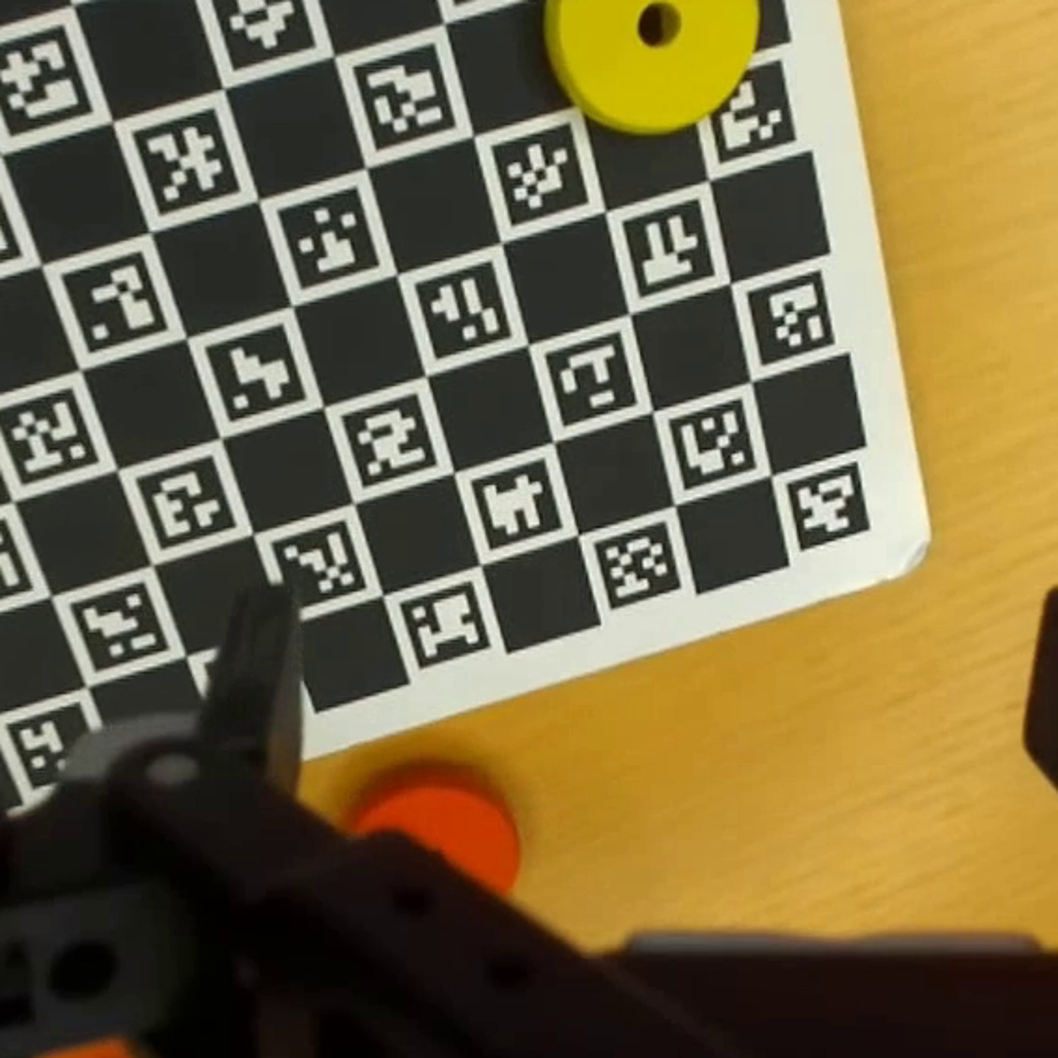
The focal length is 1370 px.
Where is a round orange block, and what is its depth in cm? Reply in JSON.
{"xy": [430, 803], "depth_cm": 27.6}
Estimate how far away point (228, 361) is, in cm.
25.0
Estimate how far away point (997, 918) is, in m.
0.308
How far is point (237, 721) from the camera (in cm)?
12.4
